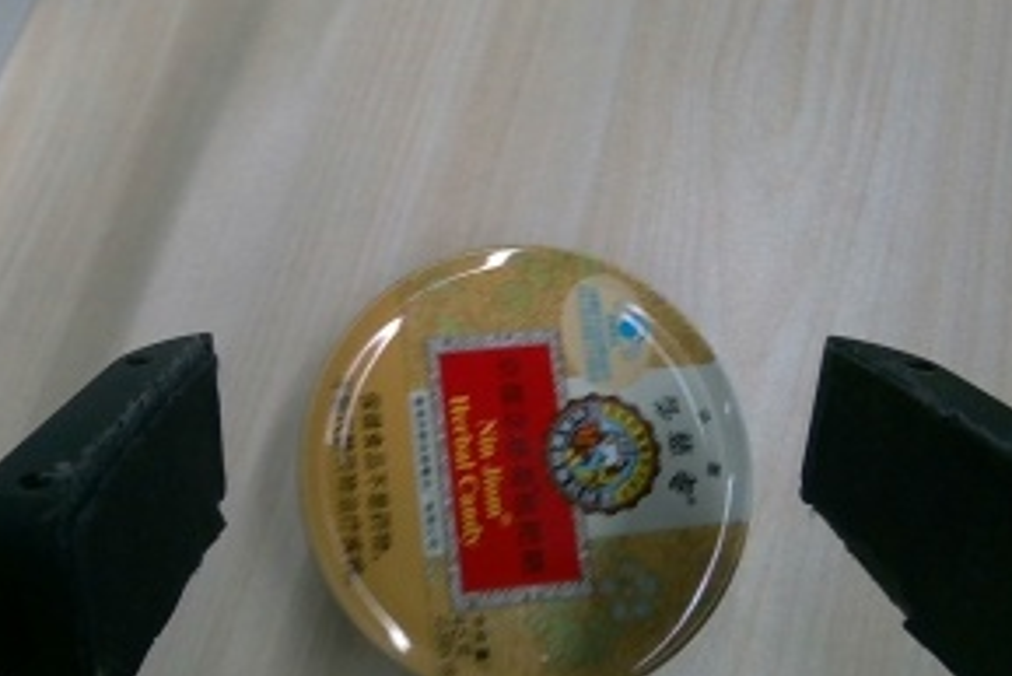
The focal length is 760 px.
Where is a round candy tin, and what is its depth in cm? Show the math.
Position in the image: (527, 495)
Edges: (302, 478), (747, 478)
Size in the image = 747 - 302 = 445 px
Real size ≈ 6.9 cm
Depth = focal length × real size / size in the image = 760 × 6.9 / 445 = 11.8 cm
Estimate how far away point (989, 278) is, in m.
0.156
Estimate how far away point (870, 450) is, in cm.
8.4
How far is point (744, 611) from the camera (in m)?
0.136
